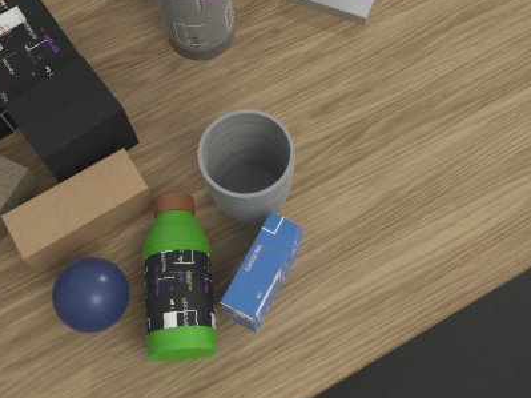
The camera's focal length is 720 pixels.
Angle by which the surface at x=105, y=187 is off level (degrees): 0
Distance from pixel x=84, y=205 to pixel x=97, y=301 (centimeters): 8.0
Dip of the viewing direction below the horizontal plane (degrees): 69
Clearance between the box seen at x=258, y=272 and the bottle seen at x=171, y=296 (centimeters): 0.6
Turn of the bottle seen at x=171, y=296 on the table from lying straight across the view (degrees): 84
